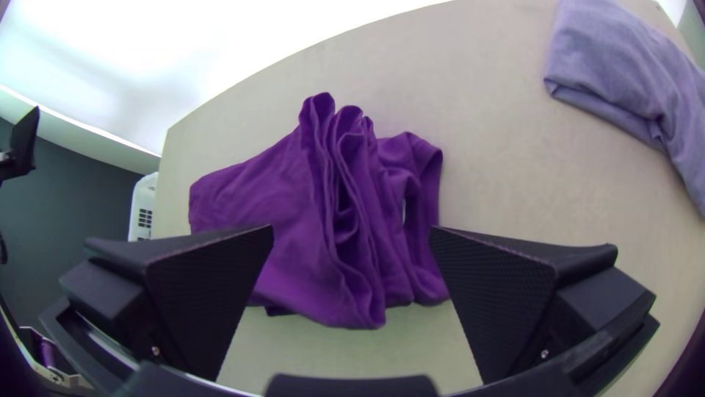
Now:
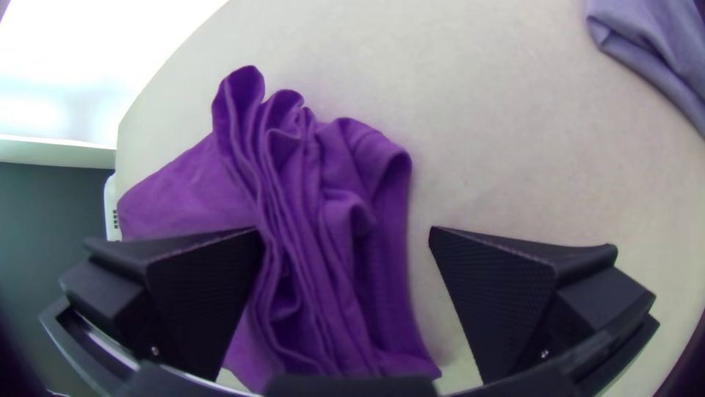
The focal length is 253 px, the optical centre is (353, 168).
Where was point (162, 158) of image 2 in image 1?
[239, 155]
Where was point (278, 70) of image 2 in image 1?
[364, 102]
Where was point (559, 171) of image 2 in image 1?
[524, 161]
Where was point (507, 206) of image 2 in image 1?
[495, 179]
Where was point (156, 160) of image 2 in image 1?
[231, 157]
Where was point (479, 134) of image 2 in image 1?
[480, 142]
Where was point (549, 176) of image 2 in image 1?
[518, 163]
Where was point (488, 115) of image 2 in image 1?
[485, 133]
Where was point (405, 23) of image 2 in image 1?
[444, 84]
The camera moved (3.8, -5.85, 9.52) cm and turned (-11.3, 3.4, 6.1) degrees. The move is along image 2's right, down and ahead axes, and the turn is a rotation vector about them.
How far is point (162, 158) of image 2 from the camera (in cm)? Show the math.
In image 1: (239, 155)
Lens distortion: too large to triangulate
Depth by eye ≈ 25.4 cm
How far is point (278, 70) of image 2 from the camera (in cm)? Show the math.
In image 1: (364, 102)
Lens distortion: too large to triangulate
Depth by eye ≈ 16.1 cm
